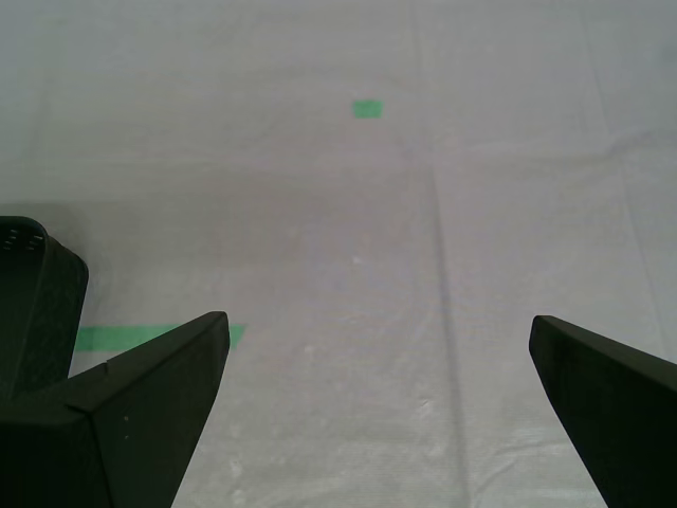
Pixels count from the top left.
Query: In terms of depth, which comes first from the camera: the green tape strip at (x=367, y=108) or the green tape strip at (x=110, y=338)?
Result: the green tape strip at (x=110, y=338)
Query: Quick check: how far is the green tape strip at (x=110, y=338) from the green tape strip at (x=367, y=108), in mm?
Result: about 297 mm
